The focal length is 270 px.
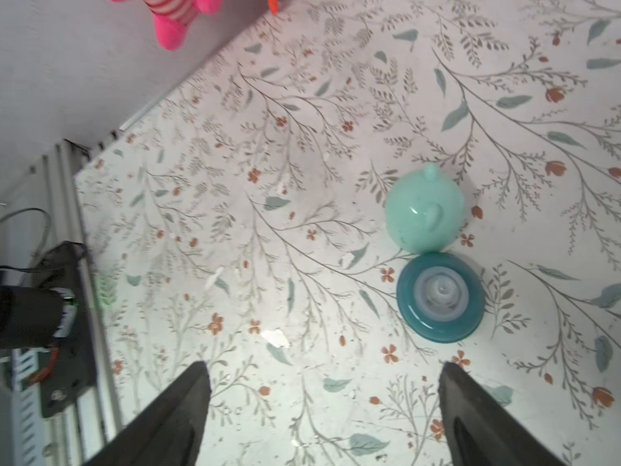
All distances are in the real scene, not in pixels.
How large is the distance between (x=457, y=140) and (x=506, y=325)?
0.540 feet

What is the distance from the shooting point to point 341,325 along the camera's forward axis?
252mm

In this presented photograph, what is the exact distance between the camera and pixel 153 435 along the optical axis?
0.234ft

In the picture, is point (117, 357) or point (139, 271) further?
point (139, 271)

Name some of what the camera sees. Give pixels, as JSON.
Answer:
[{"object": "clear teat", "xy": [441, 300]}]

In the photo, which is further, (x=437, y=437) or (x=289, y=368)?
(x=289, y=368)

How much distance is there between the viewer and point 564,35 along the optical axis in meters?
0.259

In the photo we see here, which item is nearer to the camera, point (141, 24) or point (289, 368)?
point (289, 368)

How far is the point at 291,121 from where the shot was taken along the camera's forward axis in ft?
1.132

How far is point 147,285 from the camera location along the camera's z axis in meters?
0.342

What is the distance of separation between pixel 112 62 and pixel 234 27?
0.212 meters

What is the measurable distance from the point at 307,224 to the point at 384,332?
12.6 centimetres

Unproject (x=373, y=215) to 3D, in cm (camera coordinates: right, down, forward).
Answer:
(6.4, -1.7, 27.2)

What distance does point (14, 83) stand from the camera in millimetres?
427

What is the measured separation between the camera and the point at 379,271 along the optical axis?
254 mm

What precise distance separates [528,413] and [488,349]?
4.3 centimetres

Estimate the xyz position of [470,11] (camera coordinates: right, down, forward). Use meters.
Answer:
(0.190, -0.244, 0.306)

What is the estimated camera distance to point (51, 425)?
1.070ft
